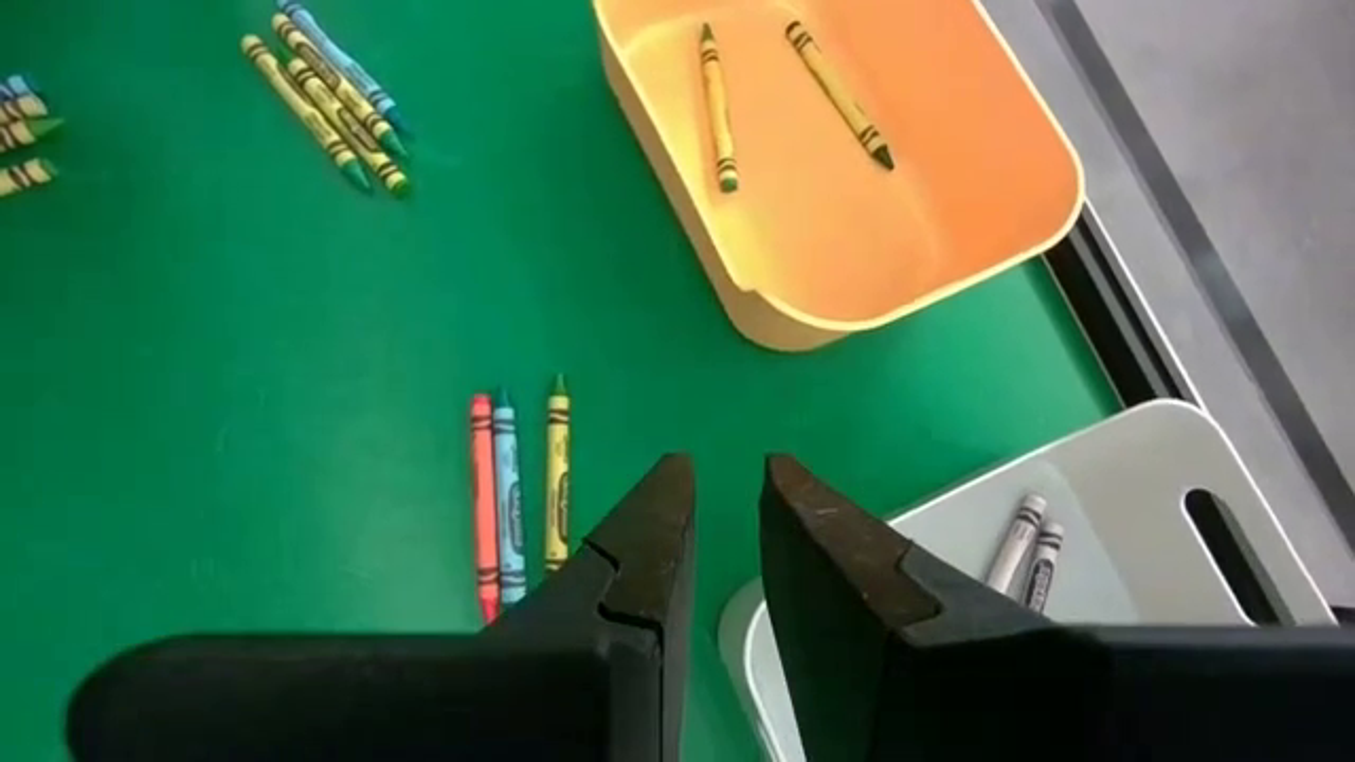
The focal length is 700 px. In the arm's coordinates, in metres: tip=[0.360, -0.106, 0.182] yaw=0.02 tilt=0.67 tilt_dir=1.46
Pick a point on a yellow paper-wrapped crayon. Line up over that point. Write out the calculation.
Yellow paper-wrapped crayon: pixel (34, 172)
Where the gripper would land: (653, 559)
Error right in the picture ≈ -0.260 m
Error up in the picture ≈ 0.152 m
Picture right, in the arm's axes = (cos(yaw), sin(yaw)) = (cos(0.02), sin(0.02)) = (1.000, 0.020)
Picture up, in the arm's axes = (-sin(yaw), cos(yaw)) = (-0.020, 1.000)
Move = error right * picture right + error up * picture up = -0.260 * (1.000, 0.020) + 0.152 * (-0.020, 1.000) = (-0.263, 0.147) m
New position = tip + move = (0.360, -0.106) + (-0.263, 0.147) = (0.097, 0.041) m
Length of the move = sqrt((-0.263)^2 + 0.147^2) = 0.301 m
Lined up before the move (within 0.02 m)? 0.301 >= 0.02, so no
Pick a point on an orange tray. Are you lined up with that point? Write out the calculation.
Orange tray: pixel (843, 240)
Where the gripper would land: (653, 559)
Error right in the picture ≈ 0.089 m
Error up in the picture ≈ 0.148 m
Picture right, in the arm's axes = (cos(yaw), sin(yaw)) = (cos(0.02), sin(0.02)) = (1.000, 0.020)
Picture up, in the arm's axes = (-sin(yaw), cos(yaw)) = (-0.020, 1.000)
Move = error right * picture right + error up * picture up = 0.089 * (1.000, 0.020) + 0.148 * (-0.020, 1.000) = (0.086, 0.150) m
New position = tip + move = (0.360, -0.106) + (0.086, 0.150) = (0.446, 0.044) m
Length of the move = sqrt(0.086^2 + 0.150^2) = 0.173 m
Lined up (within 0.02 m)? 0.173 >= 0.02, so no
